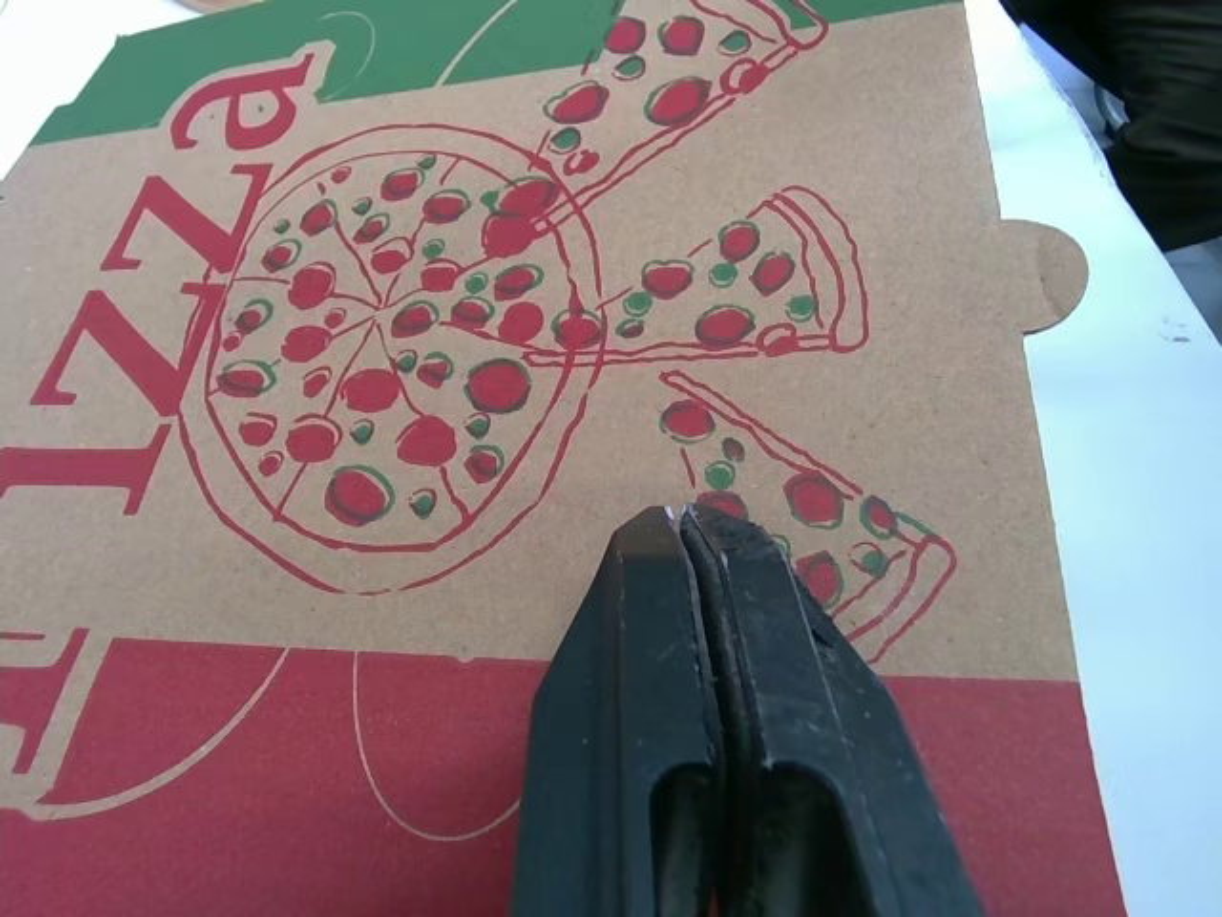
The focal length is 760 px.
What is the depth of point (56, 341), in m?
0.145
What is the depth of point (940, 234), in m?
0.117
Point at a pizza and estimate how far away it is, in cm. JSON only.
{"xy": [871, 564], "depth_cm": 9.6}
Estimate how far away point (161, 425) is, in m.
0.131
